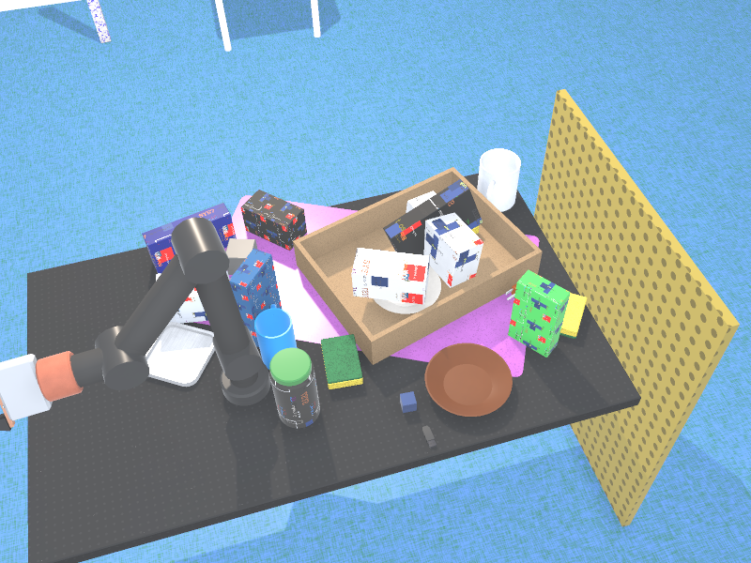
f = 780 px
What distance is the box at (450, 245) from the camera at (m)? Leave out the unit.
Answer:
1.48
Estimate the camera's range to the mug at (274, 327). Use m. Leave out the unit.
Answer:
1.48
For this image, determine the depth of the spot at pixel (116, 497). Use m. Leave out the unit.
Answer:
1.32
In the actual world, the mug at (274, 327) is how far from the block at (407, 402) (m)? Leave out the unit.
Answer:
0.29
Which has more distance from the camera: the spot at pixel (421, 177) or the spot at pixel (385, 331)?
Answer:
spot at pixel (421, 177)
Tell me how far into the scene the block at (407, 402) sits, measured from the camera. Use m. Leave out the unit.
Answer:
1.40
